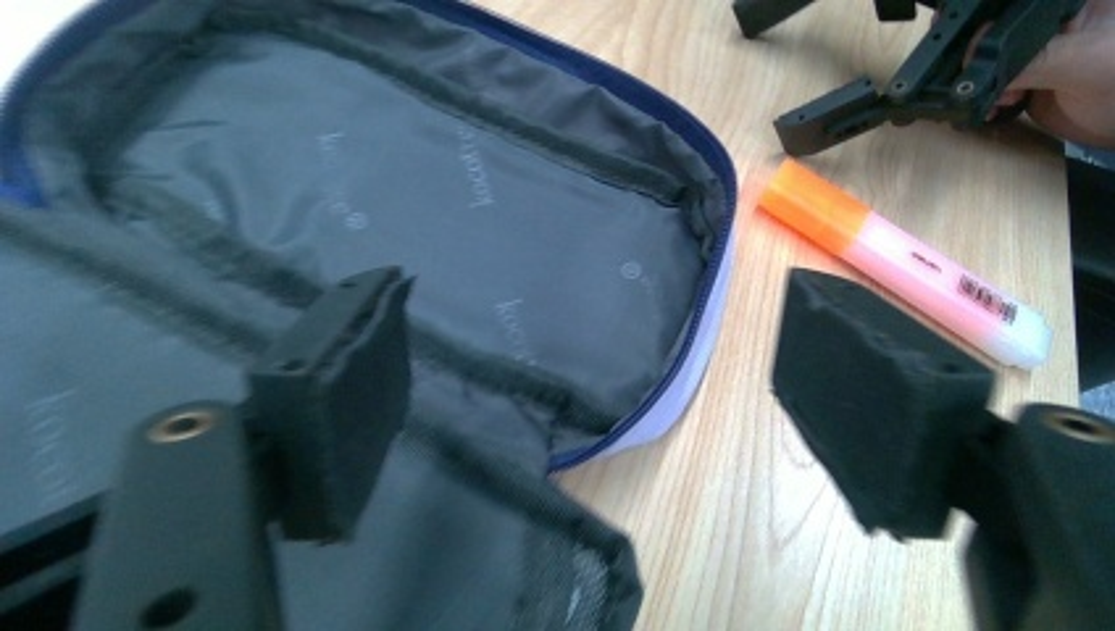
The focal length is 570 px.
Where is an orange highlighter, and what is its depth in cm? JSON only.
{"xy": [834, 219], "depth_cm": 22.0}
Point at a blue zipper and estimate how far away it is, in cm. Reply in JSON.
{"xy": [506, 27], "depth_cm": 21.7}
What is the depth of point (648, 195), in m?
0.212
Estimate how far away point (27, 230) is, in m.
0.137
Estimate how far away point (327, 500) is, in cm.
7.3
